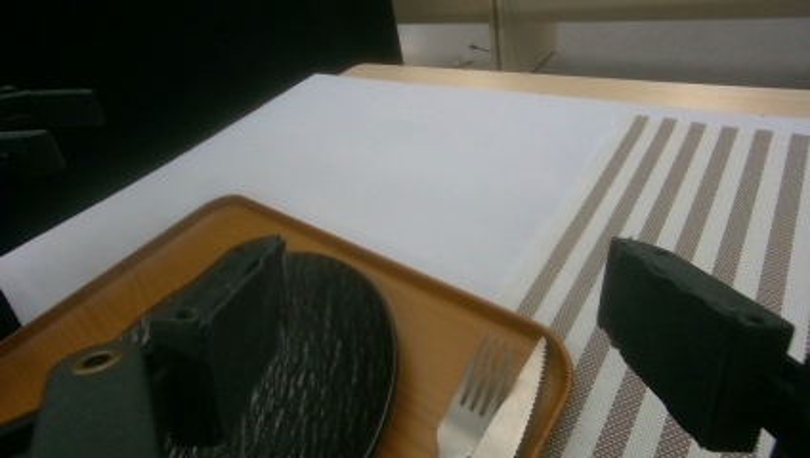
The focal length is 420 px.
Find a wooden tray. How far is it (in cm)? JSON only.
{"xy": [442, 317], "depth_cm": 26.7}
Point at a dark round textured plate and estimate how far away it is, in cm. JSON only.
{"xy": [321, 395], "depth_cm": 23.1}
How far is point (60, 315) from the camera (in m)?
0.347
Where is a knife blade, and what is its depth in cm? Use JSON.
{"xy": [512, 432], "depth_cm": 19.9}
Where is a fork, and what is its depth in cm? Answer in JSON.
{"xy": [480, 395], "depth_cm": 22.1}
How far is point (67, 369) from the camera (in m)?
0.058
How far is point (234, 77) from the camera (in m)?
1.179
